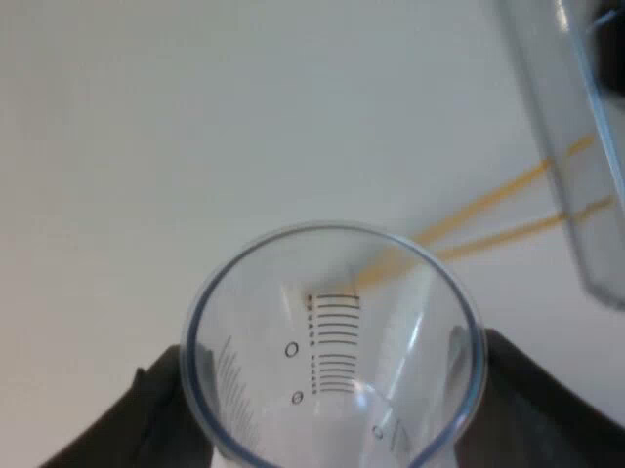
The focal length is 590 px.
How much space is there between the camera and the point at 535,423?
3.22 inches

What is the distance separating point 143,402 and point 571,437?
60 millimetres

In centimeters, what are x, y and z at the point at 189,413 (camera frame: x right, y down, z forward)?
(-2.1, 2.7, 9.7)

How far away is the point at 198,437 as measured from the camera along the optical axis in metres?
0.102

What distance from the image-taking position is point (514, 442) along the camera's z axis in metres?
0.087

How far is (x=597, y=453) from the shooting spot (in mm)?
73

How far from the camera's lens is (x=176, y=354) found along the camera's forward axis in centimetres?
10.6

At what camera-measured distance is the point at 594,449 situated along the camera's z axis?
0.245 feet

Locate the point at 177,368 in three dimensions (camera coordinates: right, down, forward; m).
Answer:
(-0.024, 0.020, 0.099)

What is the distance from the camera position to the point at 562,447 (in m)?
0.075

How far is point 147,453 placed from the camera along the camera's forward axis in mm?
79

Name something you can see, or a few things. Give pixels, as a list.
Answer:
- clear measuring glass [332, 341]
- clear plastic wall [575, 127]
